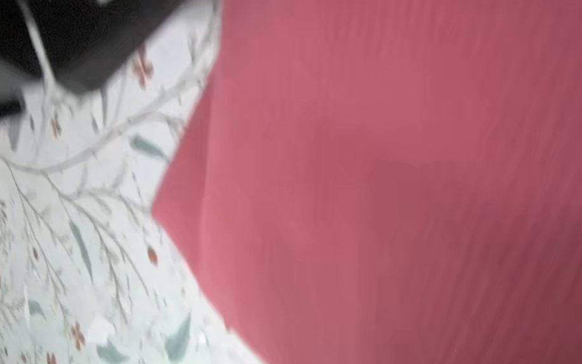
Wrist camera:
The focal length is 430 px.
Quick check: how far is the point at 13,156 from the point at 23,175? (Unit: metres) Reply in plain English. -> Taking depth into account, the point at 13,156 and the point at 23,175 are 0.018 m apart.
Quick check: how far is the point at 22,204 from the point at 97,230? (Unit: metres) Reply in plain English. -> Taking depth into account, the point at 22,204 and the point at 97,230 are 0.098 m apart.
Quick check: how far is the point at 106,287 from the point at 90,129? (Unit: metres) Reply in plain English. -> Taking depth into account, the point at 106,287 and the point at 90,129 are 0.069 m apart.
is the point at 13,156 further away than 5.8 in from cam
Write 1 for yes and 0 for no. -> 1
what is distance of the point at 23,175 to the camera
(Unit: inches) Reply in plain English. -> The point at 23,175 has a depth from the camera of 10.5 in.
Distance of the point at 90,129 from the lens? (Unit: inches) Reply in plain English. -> Looking through the camera, the point at 90,129 is about 8.0 in away.
